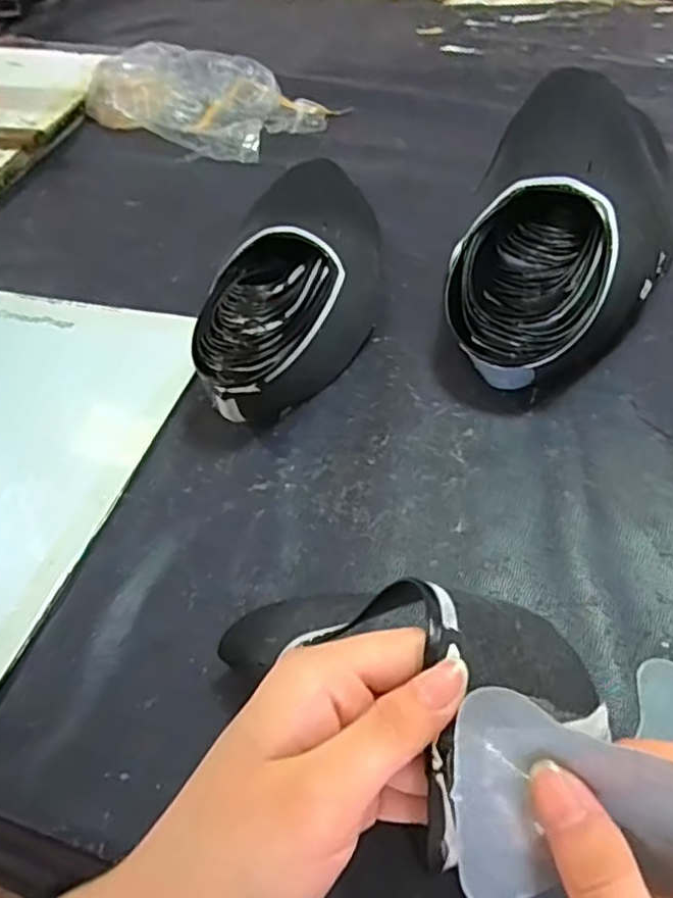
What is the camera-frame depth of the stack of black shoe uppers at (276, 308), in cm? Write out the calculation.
Opposite edges: (344, 171), (223, 418)
Actual size across the line of sight ≈ 22.8 cm
Size in pixels = sqrt((344 - 223)^2 + (418 - 171)^2) = 275 px
Focal length ≈ 650 px
Distance = focal length * actual size / size in pixels = 650 * 22.8 / 275 = 53.9 cm
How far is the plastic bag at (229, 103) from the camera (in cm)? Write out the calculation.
Opposite edges: (91, 74), (327, 126)
Actual size across the line of sight ≈ 29.9 cm
Size in pixels = sqrt((327 - 91)^2 + (126 - 74)^2) = 242 px
Distance = focal length * actual size / size in pixels = 650 * 29.9 / 242 = 80.3 cm
